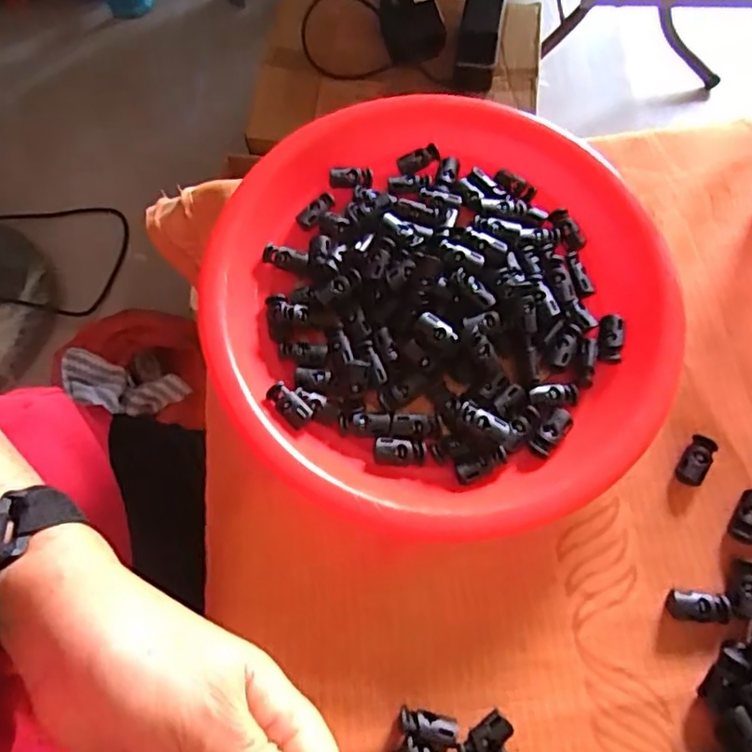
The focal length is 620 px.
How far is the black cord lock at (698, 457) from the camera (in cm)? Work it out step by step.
Opposite edges: (708, 437), (683, 485)
Real size ≈ 3.0 cm
Size in pixels = √((708 − 683)² + (485 − 437)²) = 54 px
Depth = focal length × real size ÷ size in pixels = 620 × 3.0 ÷ 54 = 34.4 cm
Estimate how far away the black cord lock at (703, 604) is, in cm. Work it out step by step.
Opposite edges: (664, 603), (733, 611)
Real size ≈ 3.4 cm
Size in pixels = √((733 − 664)² + (611 − 603)²) = 69 px
Depth = focal length × real size ÷ size in pixels = 620 × 3.4 ÷ 69 = 30.6 cm
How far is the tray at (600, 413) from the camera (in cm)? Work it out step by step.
Opposite edges: (198, 315), (684, 315)
Real size ≈ 28.4 cm
Size in pixels = 684 − 198 = 486 px
Depth = focal length × real size ÷ size in pixels = 620 × 28.4 ÷ 486 = 36.2 cm
